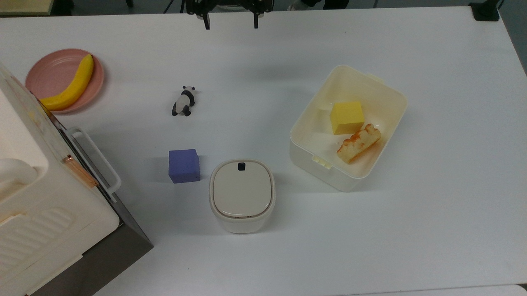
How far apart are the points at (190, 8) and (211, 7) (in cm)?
4.0
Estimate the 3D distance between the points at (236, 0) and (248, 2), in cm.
2.9
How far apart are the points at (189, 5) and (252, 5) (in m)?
0.11
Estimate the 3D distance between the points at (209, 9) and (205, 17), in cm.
3.0
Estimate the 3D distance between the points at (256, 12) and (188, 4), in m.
0.12
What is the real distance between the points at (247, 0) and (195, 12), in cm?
9.7
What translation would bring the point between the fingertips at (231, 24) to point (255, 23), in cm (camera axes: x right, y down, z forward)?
4.6, 0.4, -1.7
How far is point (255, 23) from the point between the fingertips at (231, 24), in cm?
5.0
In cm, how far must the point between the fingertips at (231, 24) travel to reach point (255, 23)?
5.0
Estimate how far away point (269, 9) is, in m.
0.66
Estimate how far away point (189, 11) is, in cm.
65.6
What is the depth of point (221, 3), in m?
0.64
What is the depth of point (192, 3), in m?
0.64
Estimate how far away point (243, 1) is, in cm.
63.0
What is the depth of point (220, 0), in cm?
62.2
